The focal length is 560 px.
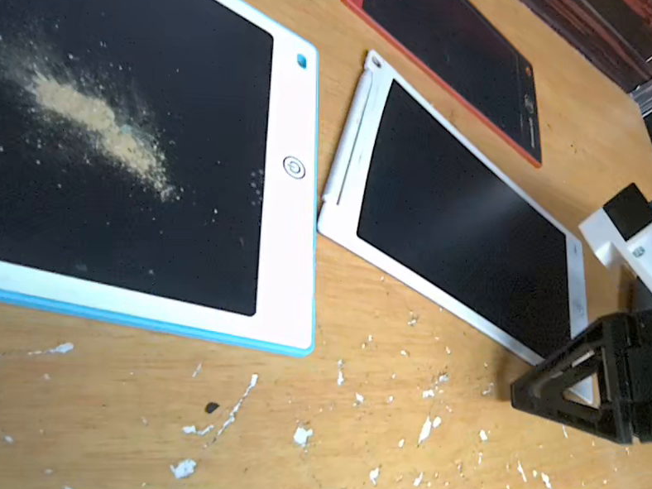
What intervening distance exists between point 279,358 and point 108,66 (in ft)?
0.46

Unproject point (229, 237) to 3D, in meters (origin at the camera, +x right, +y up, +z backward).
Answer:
(-0.039, 0.002, -0.280)

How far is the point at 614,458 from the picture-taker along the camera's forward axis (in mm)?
380

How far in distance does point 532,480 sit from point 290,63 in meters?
0.28

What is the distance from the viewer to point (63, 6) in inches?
11.24

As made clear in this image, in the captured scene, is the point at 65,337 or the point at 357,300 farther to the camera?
the point at 357,300

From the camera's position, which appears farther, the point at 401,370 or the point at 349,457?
the point at 401,370

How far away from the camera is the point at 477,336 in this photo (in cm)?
34.9

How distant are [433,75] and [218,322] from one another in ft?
0.90

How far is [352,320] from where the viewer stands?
0.30m

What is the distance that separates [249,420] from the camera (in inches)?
9.82

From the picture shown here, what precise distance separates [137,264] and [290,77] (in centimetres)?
14.5

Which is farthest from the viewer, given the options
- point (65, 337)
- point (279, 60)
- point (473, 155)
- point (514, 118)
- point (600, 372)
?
point (514, 118)

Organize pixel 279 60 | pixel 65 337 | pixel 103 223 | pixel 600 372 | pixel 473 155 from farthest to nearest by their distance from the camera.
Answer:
pixel 473 155
pixel 279 60
pixel 600 372
pixel 103 223
pixel 65 337

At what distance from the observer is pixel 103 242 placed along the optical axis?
0.25 metres

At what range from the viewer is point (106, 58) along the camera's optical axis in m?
0.28

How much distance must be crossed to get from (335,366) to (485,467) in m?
0.11

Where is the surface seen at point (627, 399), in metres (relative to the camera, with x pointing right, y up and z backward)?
(0.159, -0.078, -0.265)

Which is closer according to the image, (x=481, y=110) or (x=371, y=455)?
(x=371, y=455)

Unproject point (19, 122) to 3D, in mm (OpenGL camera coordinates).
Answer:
(-106, 41, -254)

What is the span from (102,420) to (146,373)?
2.1 centimetres

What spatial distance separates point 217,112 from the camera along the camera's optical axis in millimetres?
307

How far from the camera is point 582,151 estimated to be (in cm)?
57.9
